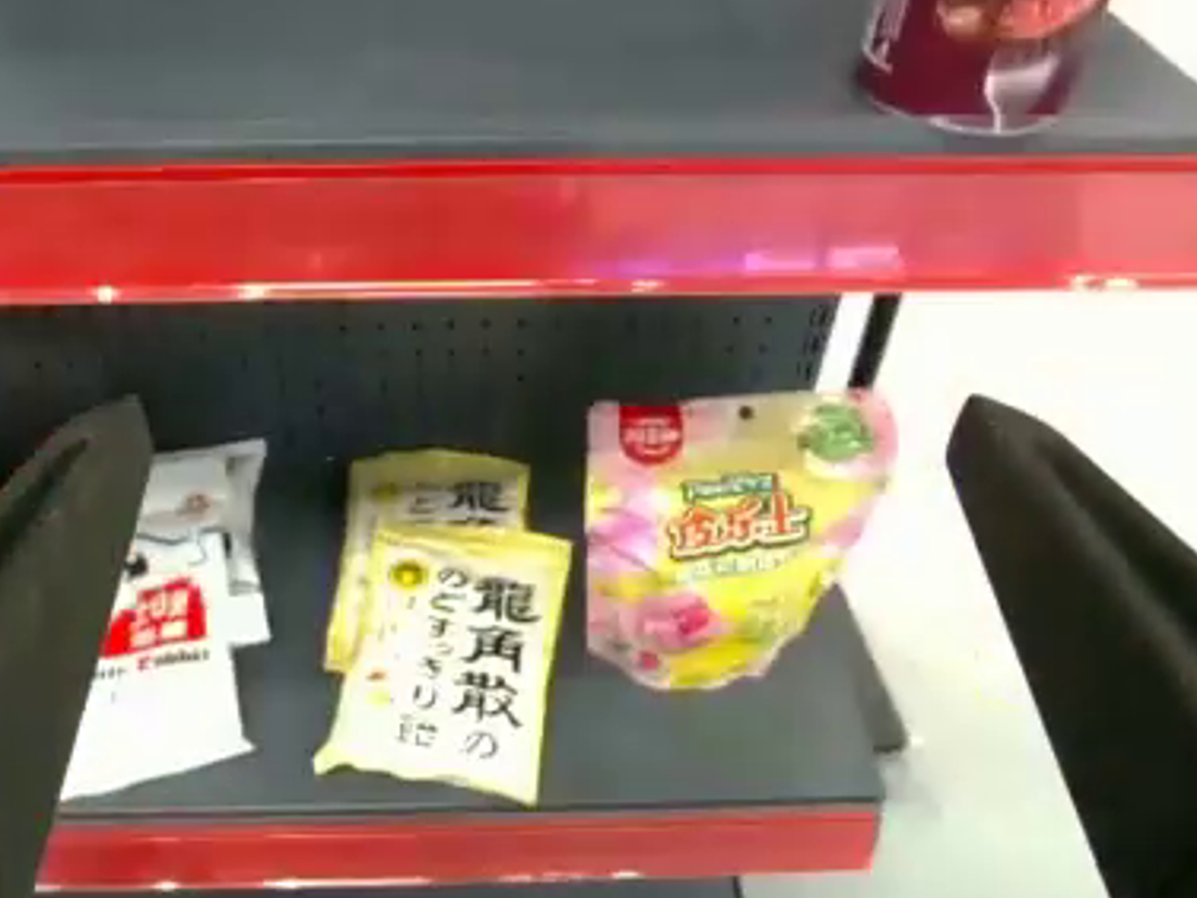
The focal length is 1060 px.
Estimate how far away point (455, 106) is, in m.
0.326
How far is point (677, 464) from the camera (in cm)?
57.0
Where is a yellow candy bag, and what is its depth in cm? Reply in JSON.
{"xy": [449, 680], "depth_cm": 65.1}
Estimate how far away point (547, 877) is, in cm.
64.3
